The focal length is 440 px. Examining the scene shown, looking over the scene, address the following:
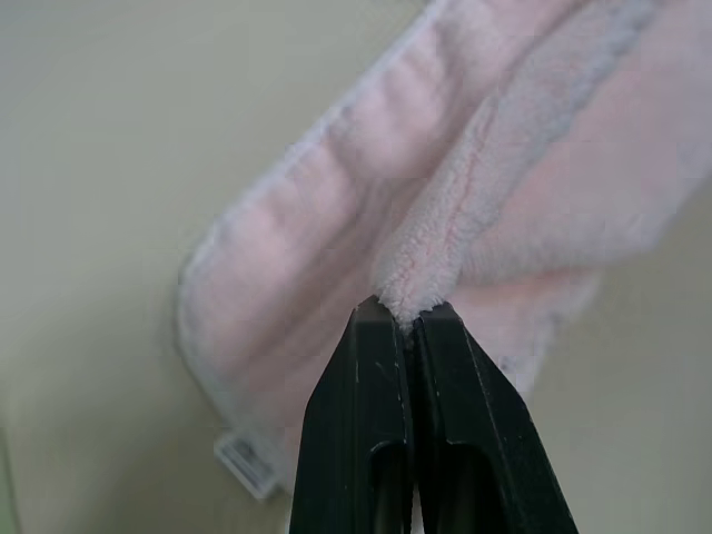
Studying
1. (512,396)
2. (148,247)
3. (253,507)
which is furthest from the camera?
(148,247)

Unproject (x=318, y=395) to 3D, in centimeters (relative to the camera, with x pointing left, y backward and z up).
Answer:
(0.6, -6.7, -1.9)

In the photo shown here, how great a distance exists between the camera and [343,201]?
178 millimetres

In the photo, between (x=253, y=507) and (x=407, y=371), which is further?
(x=253, y=507)

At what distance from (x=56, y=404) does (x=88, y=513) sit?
0.040m

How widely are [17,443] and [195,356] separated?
0.067 metres

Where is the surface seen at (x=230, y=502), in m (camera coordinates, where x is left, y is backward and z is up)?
(0.039, -0.136, -0.073)

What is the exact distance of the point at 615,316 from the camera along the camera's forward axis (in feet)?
0.430

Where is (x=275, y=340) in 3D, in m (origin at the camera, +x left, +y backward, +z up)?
(0.029, -0.158, -0.026)

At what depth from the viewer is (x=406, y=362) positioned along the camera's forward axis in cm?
7.7

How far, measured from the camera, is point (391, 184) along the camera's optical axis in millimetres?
177

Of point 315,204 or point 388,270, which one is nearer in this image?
point 388,270

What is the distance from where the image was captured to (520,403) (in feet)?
0.212

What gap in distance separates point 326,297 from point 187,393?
2.31 inches

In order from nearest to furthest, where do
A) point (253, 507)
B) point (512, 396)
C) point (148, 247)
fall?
point (512, 396) < point (253, 507) < point (148, 247)

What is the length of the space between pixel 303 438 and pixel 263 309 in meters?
0.105

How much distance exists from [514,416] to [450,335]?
0.016 metres

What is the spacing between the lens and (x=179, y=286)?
6.66 inches

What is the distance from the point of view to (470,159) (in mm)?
92

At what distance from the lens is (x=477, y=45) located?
0.200m

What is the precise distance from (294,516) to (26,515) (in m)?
0.142

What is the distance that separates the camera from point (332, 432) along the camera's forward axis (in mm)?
61

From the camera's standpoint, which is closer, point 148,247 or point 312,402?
point 312,402
